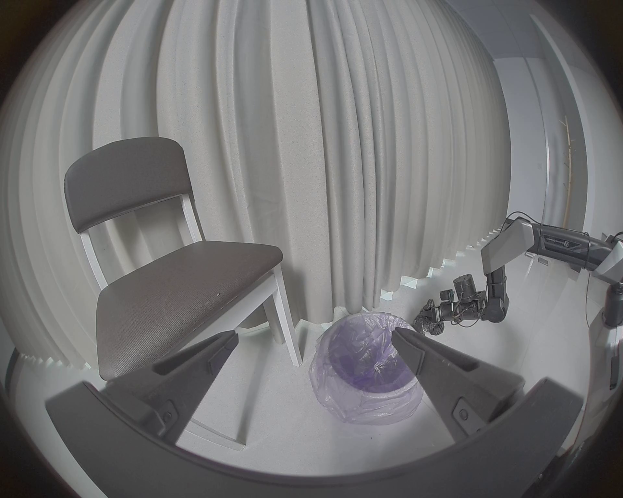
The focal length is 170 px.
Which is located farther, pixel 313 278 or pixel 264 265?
pixel 313 278

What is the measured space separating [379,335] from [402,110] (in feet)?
2.72

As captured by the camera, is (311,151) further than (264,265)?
Yes

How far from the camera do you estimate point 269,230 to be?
1.577 ft

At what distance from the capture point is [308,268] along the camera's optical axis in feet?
1.95

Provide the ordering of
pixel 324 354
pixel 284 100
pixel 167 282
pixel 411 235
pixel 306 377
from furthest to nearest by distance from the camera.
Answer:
pixel 411 235 > pixel 306 377 > pixel 284 100 > pixel 324 354 > pixel 167 282

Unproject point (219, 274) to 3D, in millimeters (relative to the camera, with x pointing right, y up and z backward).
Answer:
(-158, -42, -269)

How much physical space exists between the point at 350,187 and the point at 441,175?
1.831 ft

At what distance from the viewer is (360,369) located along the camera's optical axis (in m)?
0.37

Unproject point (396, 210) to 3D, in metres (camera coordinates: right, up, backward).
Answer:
(0.363, 0.165, -0.658)

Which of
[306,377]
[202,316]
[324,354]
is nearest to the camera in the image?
[202,316]

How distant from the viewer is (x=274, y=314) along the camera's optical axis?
53.9 centimetres

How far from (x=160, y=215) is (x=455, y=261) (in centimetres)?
172.5

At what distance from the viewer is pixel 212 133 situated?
39.5 centimetres

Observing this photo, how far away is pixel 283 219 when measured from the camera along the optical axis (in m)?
0.53

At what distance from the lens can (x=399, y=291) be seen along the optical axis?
0.84m

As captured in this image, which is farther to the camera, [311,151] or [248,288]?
[311,151]

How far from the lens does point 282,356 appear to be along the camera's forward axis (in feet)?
1.84

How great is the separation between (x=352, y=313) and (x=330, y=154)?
0.65 metres

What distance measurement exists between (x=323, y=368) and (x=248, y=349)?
420mm

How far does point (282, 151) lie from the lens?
46.5cm

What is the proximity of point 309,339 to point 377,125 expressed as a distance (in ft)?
2.68

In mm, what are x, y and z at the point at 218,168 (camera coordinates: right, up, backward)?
(-274, 244, -435)
